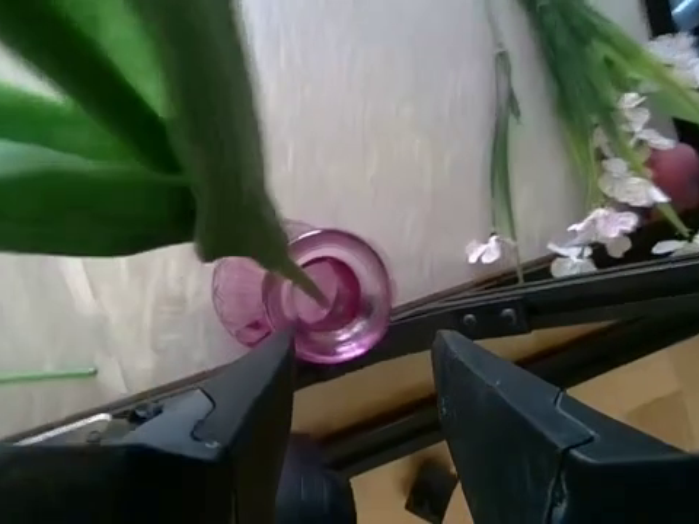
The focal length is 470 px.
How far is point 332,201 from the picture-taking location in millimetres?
283

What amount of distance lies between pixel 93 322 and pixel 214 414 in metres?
0.218

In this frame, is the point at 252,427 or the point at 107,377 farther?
the point at 107,377

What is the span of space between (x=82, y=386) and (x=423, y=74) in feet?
0.888

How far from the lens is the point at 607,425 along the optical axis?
6.4 centimetres

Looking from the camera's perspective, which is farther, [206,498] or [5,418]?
[5,418]

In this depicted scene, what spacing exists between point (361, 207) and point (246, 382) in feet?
0.725

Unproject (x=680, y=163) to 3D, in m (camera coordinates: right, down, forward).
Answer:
(0.212, -0.063, 0.311)

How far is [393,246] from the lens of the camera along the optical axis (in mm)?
292

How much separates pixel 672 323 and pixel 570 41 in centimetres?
19.7

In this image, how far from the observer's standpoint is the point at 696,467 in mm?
40

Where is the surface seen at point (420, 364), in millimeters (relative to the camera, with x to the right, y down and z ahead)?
(42, 62, 284)

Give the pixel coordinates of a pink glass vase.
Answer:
(325, 296)

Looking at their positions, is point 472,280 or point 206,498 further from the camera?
point 472,280

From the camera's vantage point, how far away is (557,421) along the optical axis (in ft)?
0.212

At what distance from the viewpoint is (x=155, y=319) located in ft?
0.833

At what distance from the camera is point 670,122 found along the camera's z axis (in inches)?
12.44

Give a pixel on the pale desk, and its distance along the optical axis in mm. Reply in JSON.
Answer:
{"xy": [366, 118], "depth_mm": 290}

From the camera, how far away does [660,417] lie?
1.088 feet

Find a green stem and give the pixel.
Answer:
(220,160)
